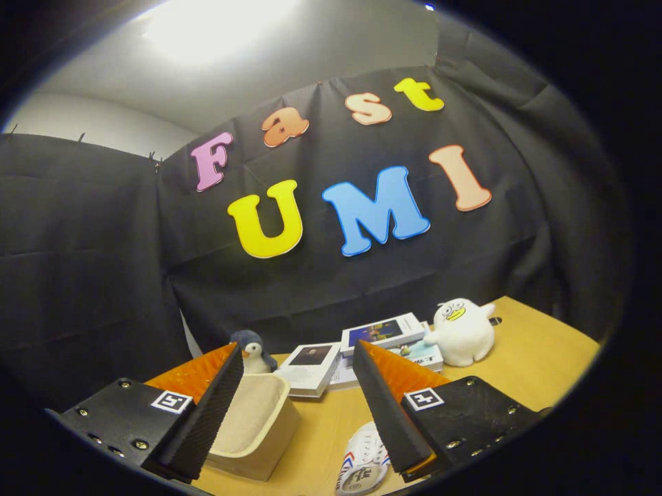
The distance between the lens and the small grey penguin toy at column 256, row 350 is fifty-six centimetres.
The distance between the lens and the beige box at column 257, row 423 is thirty-four centimetres.
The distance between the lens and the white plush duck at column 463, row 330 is forty-three centimetres.
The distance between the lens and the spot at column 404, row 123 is eighty-one centimetres.
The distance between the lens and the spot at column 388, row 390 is eight centimetres.
